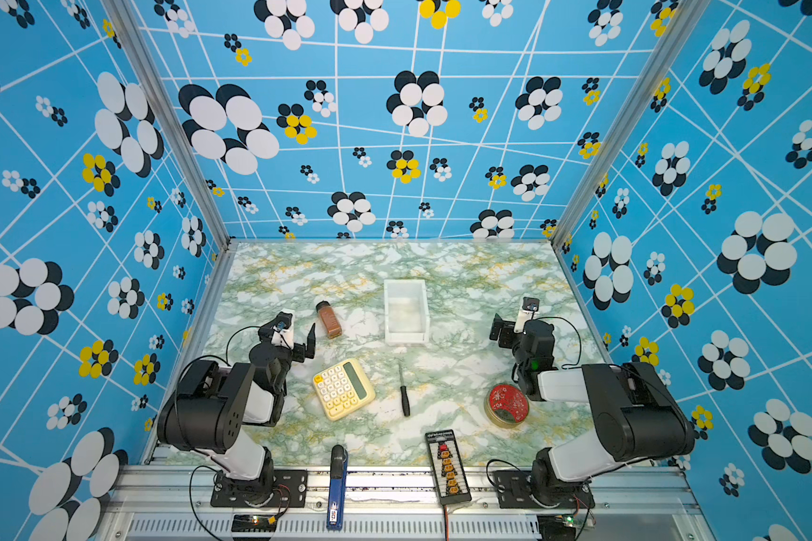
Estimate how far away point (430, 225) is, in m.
1.216
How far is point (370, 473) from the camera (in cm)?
78.5
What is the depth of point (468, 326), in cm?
101.0
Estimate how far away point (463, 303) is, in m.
1.063
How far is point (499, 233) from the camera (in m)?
1.247
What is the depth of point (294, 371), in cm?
92.6
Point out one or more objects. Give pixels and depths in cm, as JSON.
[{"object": "black remote with orange buttons", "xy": [449, 471], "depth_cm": 75.5}, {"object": "blue black utility knife", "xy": [339, 454], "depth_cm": 75.1}, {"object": "brown spice jar", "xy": [331, 322], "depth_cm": 97.4}, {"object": "yellow calculator", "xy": [345, 388], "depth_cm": 86.9}, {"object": "aluminium front rail", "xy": [399, 495], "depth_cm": 76.1}, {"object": "red round tin", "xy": [505, 406], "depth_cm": 83.0}]
